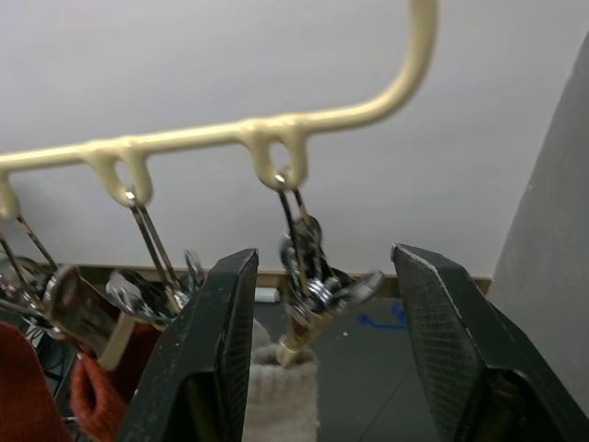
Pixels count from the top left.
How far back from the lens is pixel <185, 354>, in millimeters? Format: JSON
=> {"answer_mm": 62}
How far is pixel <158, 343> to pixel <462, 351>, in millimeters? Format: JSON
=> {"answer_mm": 56}
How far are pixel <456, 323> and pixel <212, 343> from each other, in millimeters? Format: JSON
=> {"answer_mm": 46}
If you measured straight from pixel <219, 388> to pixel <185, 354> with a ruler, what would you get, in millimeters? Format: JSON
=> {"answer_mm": 8}
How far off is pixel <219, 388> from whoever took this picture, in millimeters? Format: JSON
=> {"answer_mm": 61}
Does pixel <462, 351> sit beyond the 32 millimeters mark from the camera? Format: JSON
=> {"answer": true}
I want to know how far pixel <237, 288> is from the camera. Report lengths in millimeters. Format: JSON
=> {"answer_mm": 78}
